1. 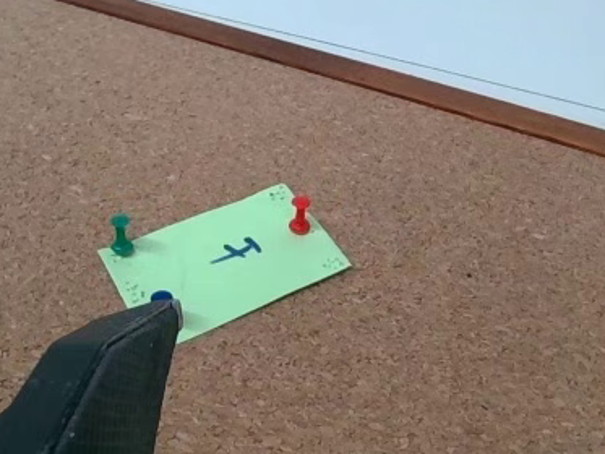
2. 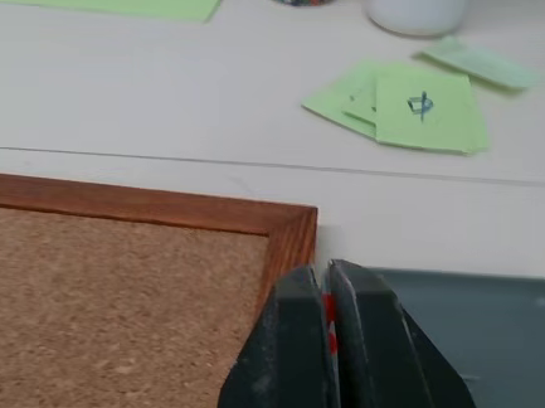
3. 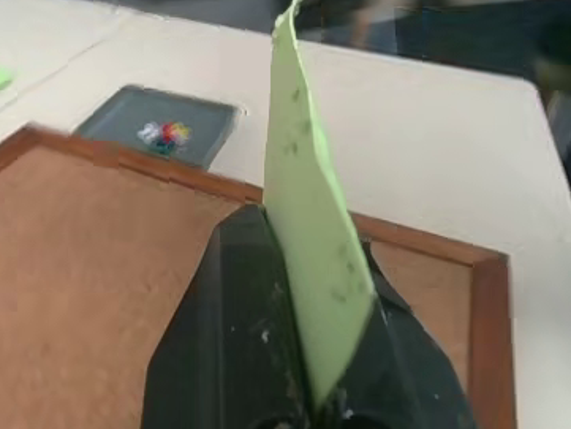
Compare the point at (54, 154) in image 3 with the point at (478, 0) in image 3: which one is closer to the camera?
point at (478, 0) in image 3
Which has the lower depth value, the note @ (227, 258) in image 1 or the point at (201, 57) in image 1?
note @ (227, 258) in image 1
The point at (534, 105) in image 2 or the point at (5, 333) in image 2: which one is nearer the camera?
point at (5, 333) in image 2
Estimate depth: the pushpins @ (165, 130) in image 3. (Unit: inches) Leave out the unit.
16.2
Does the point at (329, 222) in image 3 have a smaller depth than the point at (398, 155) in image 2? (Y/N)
Y
